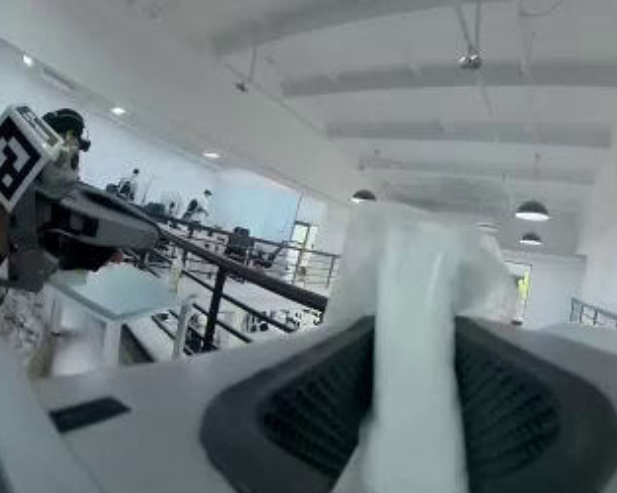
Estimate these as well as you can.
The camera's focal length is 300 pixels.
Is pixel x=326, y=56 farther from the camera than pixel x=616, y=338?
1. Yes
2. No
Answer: 1.
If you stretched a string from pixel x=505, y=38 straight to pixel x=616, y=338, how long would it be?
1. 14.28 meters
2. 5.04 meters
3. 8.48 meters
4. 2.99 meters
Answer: 4.
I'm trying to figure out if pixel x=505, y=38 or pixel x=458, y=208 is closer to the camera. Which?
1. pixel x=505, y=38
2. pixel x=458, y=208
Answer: 1.
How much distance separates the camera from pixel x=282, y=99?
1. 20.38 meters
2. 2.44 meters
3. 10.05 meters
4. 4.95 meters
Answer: 4.
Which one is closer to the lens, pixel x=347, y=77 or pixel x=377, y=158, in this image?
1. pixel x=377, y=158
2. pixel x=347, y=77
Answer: 2.
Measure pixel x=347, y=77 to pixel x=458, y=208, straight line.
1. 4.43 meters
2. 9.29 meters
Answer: 1.
